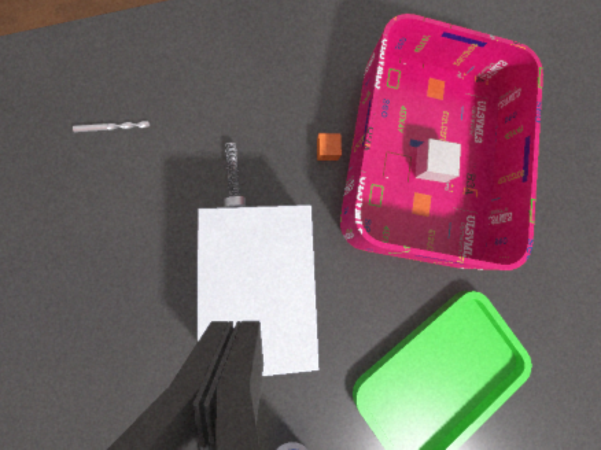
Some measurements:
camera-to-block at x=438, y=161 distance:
44.8cm
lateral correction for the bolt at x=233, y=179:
Left 8.3cm
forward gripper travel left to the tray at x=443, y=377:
27.3cm
